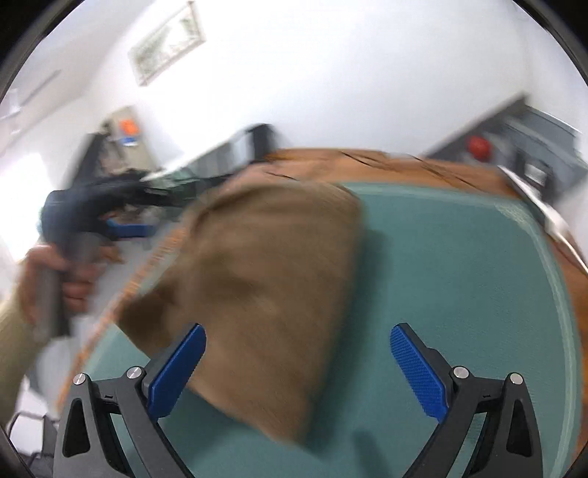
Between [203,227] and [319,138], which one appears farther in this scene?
[319,138]

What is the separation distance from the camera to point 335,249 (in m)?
0.22

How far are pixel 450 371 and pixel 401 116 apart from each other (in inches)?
75.60

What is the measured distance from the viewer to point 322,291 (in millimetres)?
195

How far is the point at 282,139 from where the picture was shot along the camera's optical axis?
1871mm

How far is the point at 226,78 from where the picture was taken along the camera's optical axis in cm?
155.8

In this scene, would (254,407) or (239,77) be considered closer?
(254,407)

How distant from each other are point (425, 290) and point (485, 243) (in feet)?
0.49

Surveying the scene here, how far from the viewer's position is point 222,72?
4.979 ft

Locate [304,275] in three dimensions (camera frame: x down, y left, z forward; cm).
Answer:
(1.9, -1.0, 20.1)

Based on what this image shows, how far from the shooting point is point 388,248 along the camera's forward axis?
0.998ft

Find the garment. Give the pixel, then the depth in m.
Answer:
(257, 279), 0.202 m

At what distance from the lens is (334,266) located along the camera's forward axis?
21.2 cm

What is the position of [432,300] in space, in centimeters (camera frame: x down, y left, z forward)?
(5.4, -16.4, 22.6)

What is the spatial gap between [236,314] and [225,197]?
0.17 meters

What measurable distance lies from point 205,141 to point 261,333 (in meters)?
2.53

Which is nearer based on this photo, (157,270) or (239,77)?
(157,270)

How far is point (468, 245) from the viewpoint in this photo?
0.862 ft
